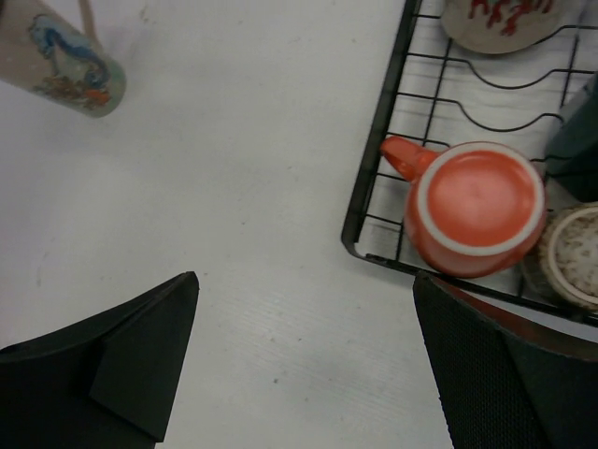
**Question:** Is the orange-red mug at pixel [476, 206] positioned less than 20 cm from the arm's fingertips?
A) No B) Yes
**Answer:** B

